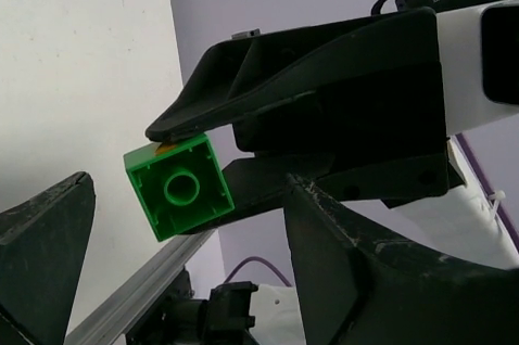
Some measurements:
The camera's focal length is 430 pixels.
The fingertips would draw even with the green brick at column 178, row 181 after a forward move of 0.6 centimetres.
